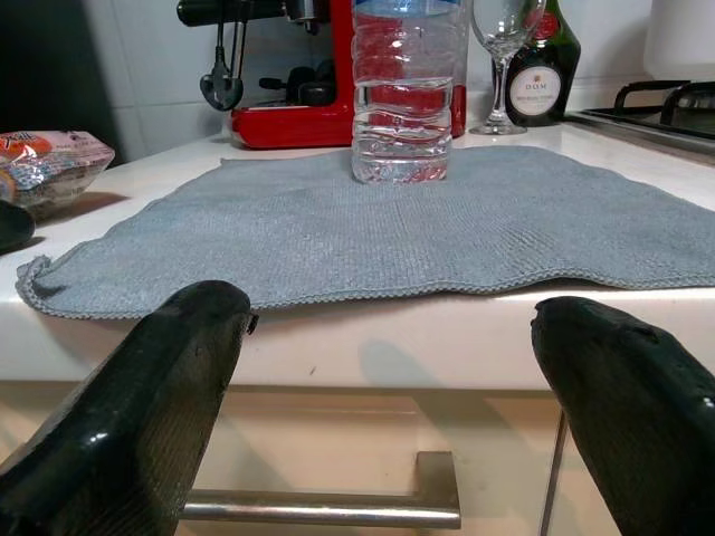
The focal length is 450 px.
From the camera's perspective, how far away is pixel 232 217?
221 millimetres

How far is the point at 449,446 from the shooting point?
0.187m

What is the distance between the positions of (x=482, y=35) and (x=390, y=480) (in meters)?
0.479

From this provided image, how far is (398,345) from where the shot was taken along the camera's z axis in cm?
14.8

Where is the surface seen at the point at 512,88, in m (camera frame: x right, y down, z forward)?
(0.184, -0.207, 0.531)

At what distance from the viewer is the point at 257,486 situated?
0.201 m

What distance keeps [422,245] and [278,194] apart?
0.114m

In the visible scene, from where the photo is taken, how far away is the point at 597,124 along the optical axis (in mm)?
502

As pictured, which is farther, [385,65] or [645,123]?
[645,123]

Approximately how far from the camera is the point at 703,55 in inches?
16.59

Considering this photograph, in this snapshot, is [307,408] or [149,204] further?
[149,204]

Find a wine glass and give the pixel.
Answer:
[508, 55]

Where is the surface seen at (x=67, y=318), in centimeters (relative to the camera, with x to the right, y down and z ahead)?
(-9.9, 1.9, 15.4)

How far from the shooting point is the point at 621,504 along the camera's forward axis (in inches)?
2.92

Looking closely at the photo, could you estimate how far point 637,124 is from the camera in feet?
1.478

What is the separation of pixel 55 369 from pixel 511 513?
0.650 ft

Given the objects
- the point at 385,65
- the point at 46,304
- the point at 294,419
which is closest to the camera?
the point at 46,304

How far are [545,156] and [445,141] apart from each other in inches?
4.16
